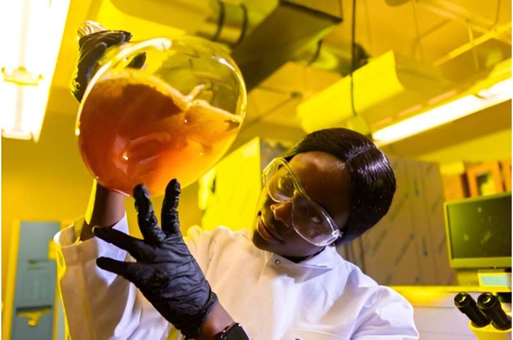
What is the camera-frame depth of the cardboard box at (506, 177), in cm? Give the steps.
Opposite edges: (506, 159), (508, 191)
Physical size across the line of sight: about 27.1 cm
Size in pixels = sqrt((508 - 506)^2 + (191 - 159)^2) = 32 px
Focal length: about 420 px
Depth = focal length * physical size / size in pixels = 420 * 27.1 / 32 = 355.7 cm
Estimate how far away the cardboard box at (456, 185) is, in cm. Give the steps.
Opposite edges: (453, 173), (457, 200)
Physical size across the line of sight: about 24.3 cm
Size in pixels = sqrt((457 - 453)^2 + (200 - 173)^2) = 27 px
Depth = focal length * physical size / size in pixels = 420 * 24.3 / 27 = 378.0 cm
